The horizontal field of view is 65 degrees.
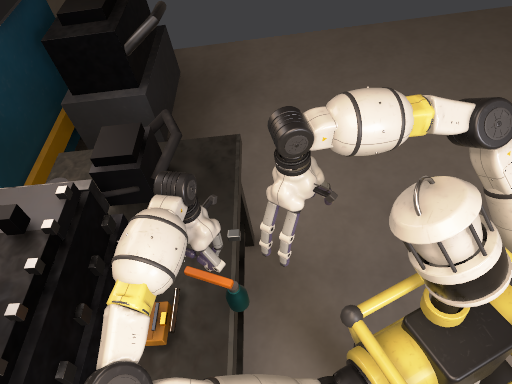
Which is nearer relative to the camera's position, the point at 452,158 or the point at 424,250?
the point at 424,250

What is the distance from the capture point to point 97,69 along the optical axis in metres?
2.619

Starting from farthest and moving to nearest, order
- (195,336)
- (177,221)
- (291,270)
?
(291,270) > (195,336) > (177,221)

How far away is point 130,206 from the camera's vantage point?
1.786 meters

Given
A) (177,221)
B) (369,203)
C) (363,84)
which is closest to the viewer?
(177,221)

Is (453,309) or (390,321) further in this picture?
(390,321)

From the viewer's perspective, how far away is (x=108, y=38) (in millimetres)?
2456

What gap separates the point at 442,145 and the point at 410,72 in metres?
0.938

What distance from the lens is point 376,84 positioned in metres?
3.482

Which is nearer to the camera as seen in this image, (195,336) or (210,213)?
(195,336)

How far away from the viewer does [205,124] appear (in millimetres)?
3441

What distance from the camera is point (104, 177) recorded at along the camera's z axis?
1.658 metres

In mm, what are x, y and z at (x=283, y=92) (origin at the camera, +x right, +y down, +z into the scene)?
(246, -892, 3586)

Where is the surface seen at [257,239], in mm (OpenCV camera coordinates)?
(10, 309, 2604)

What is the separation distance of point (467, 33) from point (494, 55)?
1.373 feet

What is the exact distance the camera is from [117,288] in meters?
0.824

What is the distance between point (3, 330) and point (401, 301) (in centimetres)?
188.5

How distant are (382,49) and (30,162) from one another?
3157mm

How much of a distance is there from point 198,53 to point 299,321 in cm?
308.1

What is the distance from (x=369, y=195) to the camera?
271.3 cm

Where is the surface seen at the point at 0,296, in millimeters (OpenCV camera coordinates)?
(-720, 295, 1128)

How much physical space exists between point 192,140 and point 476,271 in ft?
5.027

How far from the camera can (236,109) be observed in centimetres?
351.8
